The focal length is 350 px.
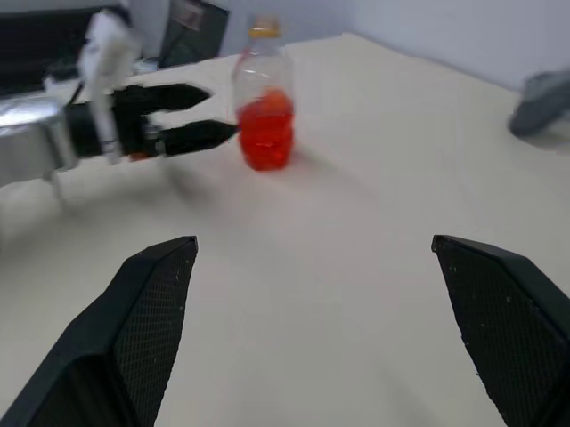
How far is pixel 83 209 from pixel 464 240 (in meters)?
0.354

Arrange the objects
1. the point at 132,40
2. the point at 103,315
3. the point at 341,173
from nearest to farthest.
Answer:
the point at 103,315, the point at 132,40, the point at 341,173

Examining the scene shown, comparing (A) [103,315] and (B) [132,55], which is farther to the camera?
(B) [132,55]

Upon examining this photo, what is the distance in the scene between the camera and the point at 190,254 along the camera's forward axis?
9.9 cm

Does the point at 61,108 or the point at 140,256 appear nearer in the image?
the point at 140,256

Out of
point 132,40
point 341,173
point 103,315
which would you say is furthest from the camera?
point 341,173

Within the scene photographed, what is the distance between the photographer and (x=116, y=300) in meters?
0.064

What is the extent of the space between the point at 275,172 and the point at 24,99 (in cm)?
24.7

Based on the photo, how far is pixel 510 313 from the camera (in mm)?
69

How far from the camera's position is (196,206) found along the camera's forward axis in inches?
14.12

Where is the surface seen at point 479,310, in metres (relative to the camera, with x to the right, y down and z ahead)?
(0.046, 0.023, 0.080)

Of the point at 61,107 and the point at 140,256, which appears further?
the point at 61,107

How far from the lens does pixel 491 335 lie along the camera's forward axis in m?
0.075

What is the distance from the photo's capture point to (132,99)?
31.2cm

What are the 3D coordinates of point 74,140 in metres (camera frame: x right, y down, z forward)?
(-0.176, -0.061, 0.302)

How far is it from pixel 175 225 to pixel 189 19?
81.9 cm

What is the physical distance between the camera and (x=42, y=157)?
0.297 meters

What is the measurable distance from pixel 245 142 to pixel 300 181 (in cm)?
7.5

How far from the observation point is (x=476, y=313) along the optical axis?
8.1 centimetres

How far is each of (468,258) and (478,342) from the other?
0.019 m

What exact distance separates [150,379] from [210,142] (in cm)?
29.9

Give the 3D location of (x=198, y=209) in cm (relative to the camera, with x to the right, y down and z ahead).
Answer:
(-8.1, -0.2, 35.5)

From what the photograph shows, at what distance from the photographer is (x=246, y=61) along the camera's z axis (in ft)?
1.200
